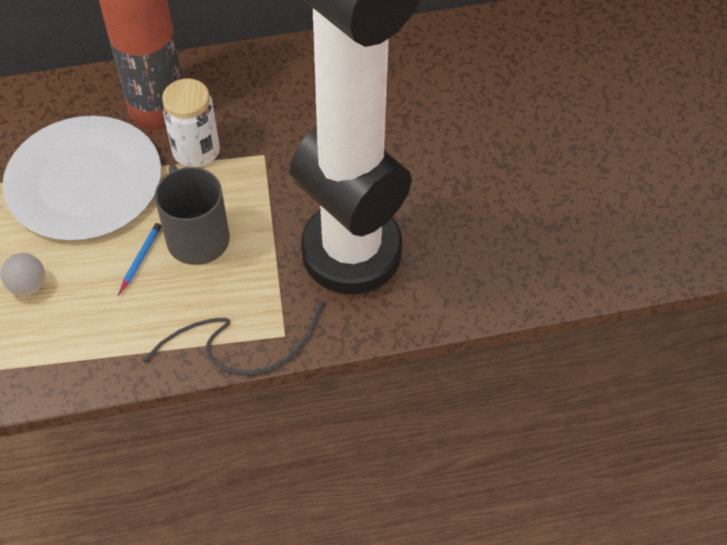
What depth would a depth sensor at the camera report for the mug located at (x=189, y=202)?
1.57 metres from the camera.
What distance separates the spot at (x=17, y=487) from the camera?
2.38 metres or so.
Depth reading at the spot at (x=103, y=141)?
The camera is 1.66 metres from the spot at (x=103, y=141).
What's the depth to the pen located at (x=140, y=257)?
Roughly 1.54 metres from the viewpoint.
